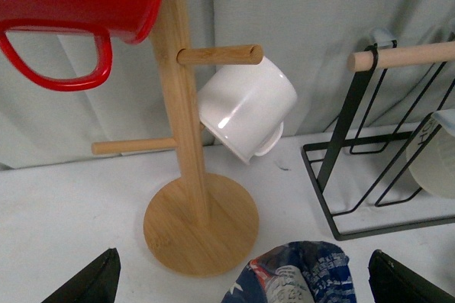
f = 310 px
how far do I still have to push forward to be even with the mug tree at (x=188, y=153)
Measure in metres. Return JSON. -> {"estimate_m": 0.135}
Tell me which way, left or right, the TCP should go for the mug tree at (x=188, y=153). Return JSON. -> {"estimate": "left"}
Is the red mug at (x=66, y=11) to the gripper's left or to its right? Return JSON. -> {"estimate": "left"}
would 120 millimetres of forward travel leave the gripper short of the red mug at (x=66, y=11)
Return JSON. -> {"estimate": false}
